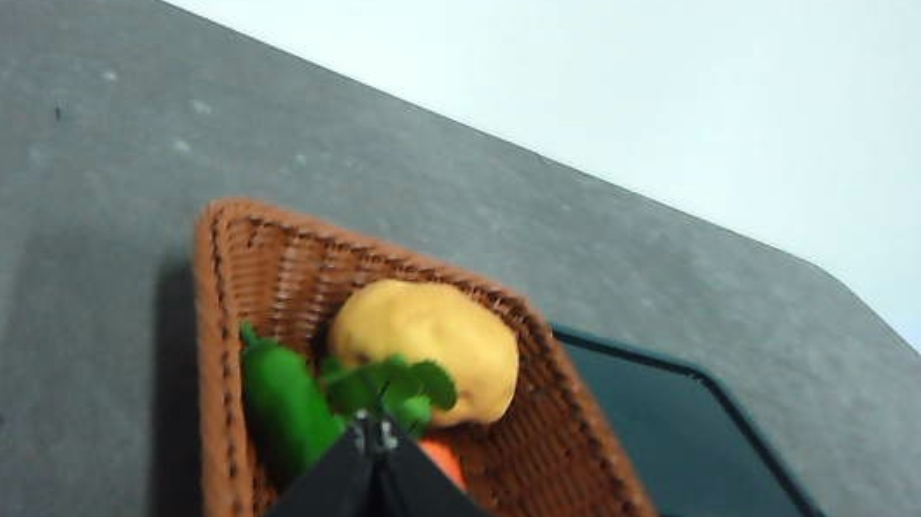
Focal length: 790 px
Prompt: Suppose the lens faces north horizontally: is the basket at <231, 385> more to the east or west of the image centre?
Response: west

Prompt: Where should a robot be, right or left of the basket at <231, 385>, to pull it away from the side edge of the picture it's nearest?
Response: right

